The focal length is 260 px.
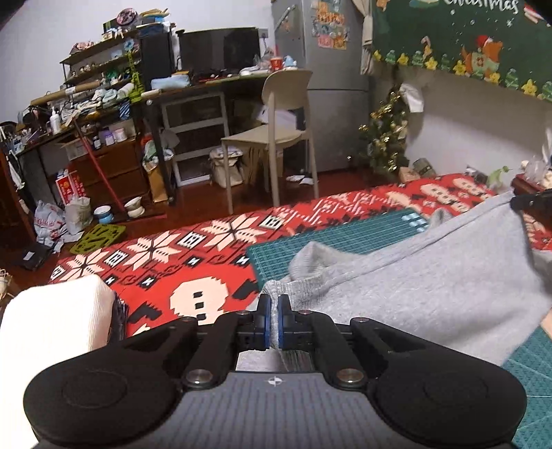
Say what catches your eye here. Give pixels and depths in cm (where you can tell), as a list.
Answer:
- grey sweater (414,290)
- green cutting mat (345,231): 36.9 cm

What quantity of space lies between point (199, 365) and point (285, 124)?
1.65 meters

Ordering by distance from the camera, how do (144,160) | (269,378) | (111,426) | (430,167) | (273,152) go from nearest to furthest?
(111,426) < (269,378) < (273,152) < (430,167) < (144,160)

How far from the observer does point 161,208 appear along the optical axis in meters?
1.55

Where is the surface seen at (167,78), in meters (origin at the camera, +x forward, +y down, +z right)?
(1.150, -0.919, -0.611)

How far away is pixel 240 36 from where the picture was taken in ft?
4.82

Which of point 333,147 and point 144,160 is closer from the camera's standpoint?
point 144,160

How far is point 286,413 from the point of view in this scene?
0.05 m

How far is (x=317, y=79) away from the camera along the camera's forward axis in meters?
1.38

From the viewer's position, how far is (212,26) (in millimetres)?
1353

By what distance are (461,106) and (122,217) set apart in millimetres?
2142

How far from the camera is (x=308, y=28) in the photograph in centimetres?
116.2

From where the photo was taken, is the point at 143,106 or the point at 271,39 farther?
the point at 271,39

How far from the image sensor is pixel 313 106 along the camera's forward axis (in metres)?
1.48

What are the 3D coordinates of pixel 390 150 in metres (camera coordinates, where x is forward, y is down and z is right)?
(1.495, -0.592, 0.755)

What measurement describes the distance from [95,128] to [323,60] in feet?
5.03

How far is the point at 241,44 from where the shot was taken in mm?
1509

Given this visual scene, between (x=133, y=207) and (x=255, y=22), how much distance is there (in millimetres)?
1661
